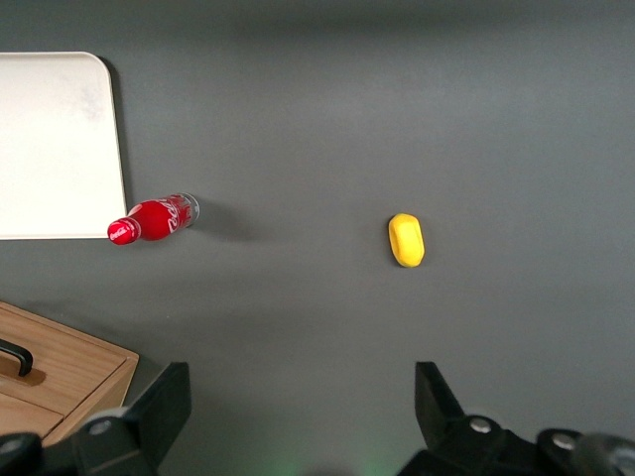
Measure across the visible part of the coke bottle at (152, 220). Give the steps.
True size ≈ 5.1 cm
Opposite edges: (148, 201), (157, 240)
Apparent size = √((157 - 148)² + (240 - 201)²) = 40 px
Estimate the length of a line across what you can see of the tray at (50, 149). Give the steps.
True size ≈ 27.3 cm
Opposite edges: (61, 53), (63, 238)
Apparent size = √((63 - 61)² + (238 - 53)²) = 185 px
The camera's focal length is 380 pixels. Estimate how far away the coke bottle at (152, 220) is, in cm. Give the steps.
Distance from the camera = focal length × true size / apparent size = 380 × 5.1 / 40 = 48.4 cm
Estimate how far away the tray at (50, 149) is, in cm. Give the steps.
Distance from the camera = focal length × true size / apparent size = 380 × 27.3 / 185 = 56.1 cm
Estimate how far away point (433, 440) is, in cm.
10.9
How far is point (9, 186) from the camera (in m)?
0.581
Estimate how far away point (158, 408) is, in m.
0.114
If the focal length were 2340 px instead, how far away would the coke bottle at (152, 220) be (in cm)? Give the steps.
Distance from the camera = focal length × true size / apparent size = 2340 × 5.1 / 40 = 298.4 cm
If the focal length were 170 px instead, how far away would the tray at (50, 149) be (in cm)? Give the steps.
Distance from the camera = focal length × true size / apparent size = 170 × 27.3 / 185 = 25.1 cm
